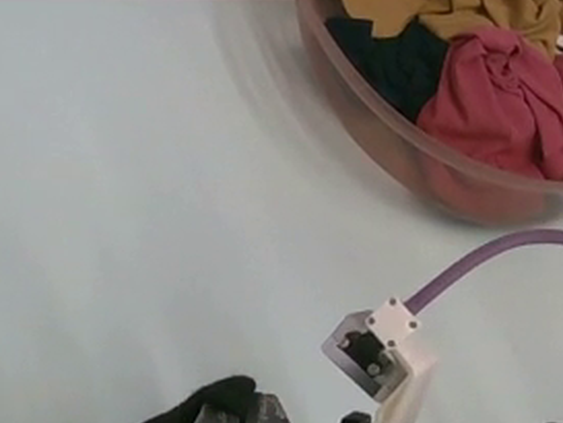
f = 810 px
Q1. For my depth test, please say which of the surface at (549, 50) and the surface at (139, 366) is the farther object.
A1. The surface at (549, 50).

Q2. How far does the surface at (190, 56) sit from the surface at (514, 79)? (in millimeters)
A2. Approximately 305mm.

Q3. Depth to the surface at (514, 79), please. (in millimeters)
A3. Approximately 785mm.

Q4. In the actual world, the surface at (465, 368) is how far from the surface at (139, 366)? (in millimeters)
A4. Approximately 283mm.

